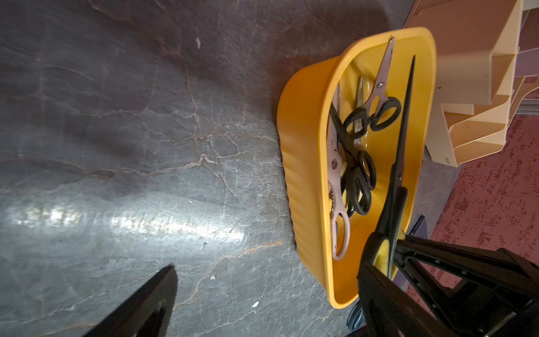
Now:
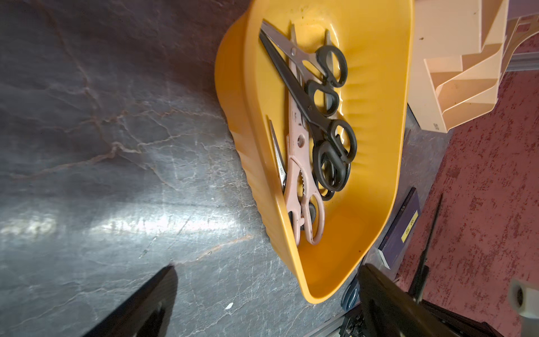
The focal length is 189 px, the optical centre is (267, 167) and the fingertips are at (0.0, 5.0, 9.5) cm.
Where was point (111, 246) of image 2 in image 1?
[184, 236]
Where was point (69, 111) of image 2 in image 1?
[180, 130]
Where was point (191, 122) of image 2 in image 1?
[254, 143]
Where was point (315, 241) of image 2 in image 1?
[339, 257]
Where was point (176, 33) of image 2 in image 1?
[255, 77]
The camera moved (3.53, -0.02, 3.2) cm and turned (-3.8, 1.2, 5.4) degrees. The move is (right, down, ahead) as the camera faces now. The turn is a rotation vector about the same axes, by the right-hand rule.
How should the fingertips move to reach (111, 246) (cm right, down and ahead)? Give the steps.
Match in image 1: (184, 236)
Lens distortion: small
Without the rotation = (184, 236) rotated by (3.8, -1.2, -5.4) degrees = (187, 230)
Disparity in x = 187 − 111 = 76 px
Pixels from centre = 187 − 267 = -80 px
Depth = (focal length × move right − pixels from centre × move ahead) ÷ disparity = (189 × 3.53 − (-80) × 3.2) ÷ 76 = (667.17 − (-256)) ÷ 76 = 923.17 ÷ 76 = 12.1 cm
Right of the camera ≈ -10.0 cm
Down from the camera ≈ 4.8 cm
From the fingertips = (right, down, depth) − fingertips = (-10.0, 4.8, 12.1) − (0.0, 5.0, 9.5) = (-10.0, -0.2, 2.6) cm
Between the fingers? no
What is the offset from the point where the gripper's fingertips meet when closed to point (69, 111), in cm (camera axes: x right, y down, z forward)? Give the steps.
Match in image 1: (180, 130)
Lens distortion: small
Without the rotation = (180, 130) rotated by (3.8, -1.2, -5.4) degrees = (170, 125)
Disparity in x = 170 − 69 = 101 px
Pixels from centre = 170 − 267 = -97 px
Depth = (focal length × move right − pixels from centre × move ahead) ÷ disparity = (189 × 3.53 − (-97) × 3.2) ÷ 101 = (667.17 − (-310.4)) ÷ 101 = 977.57 ÷ 101 = 9.7 cm
Right of the camera ≈ -10.2 cm
Down from the camera ≈ -2.7 cm
From the fingertips = (right, down, depth) − fingertips = (-10.2, -2.7, 9.7) − (0.0, 5.0, 9.5) = (-10.2, -7.7, 0.2) cm
Between the fingers? no
